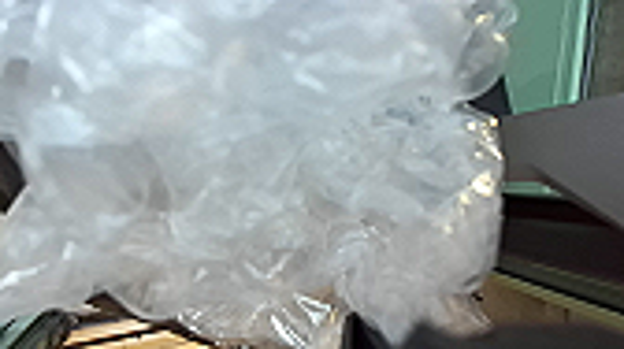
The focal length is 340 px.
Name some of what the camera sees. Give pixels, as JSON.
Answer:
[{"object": "trash bag", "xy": [250, 150]}]

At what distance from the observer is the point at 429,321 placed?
120mm
